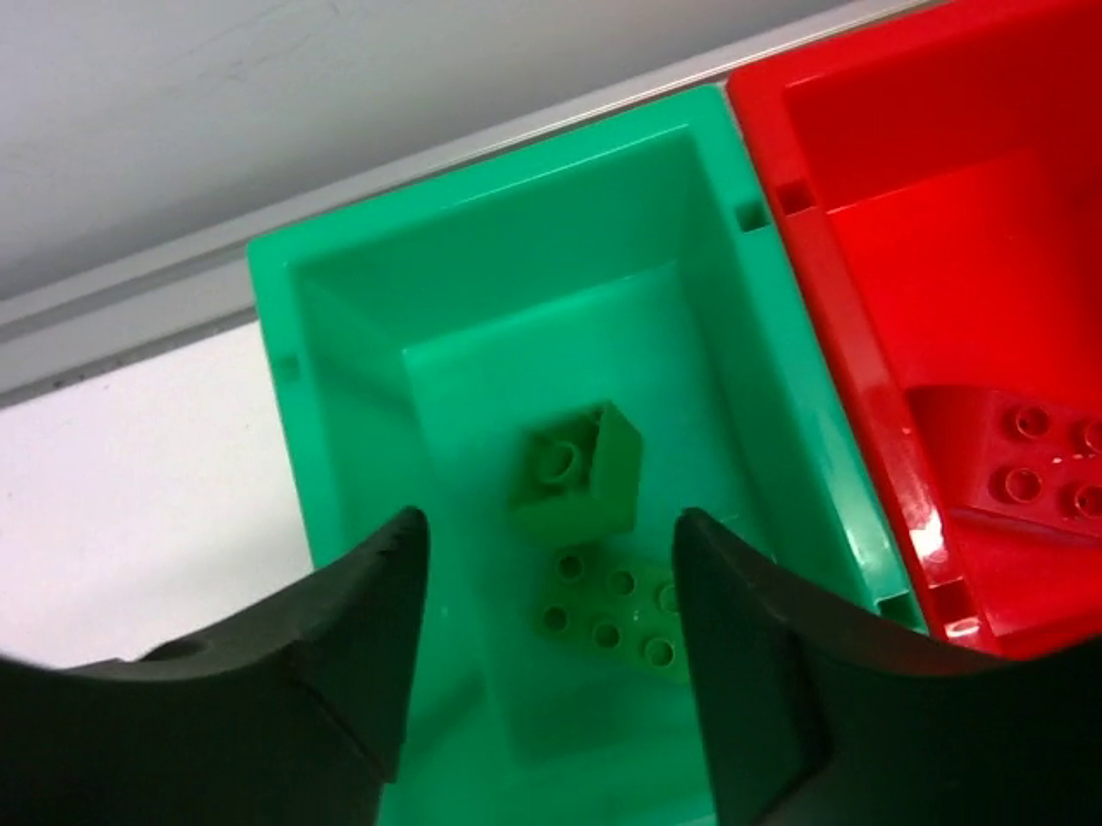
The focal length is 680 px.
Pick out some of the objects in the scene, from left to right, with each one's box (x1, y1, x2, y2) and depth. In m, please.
1. green plastic bin: [250, 88, 921, 826]; 0.223 m
2. green toy brick: [510, 403, 642, 549]; 0.189 m
3. green toy brick: [537, 547, 689, 683]; 0.204 m
4. red plastic bin: [728, 0, 1102, 657]; 0.219 m
5. red toy brick: [909, 387, 1102, 539]; 0.166 m

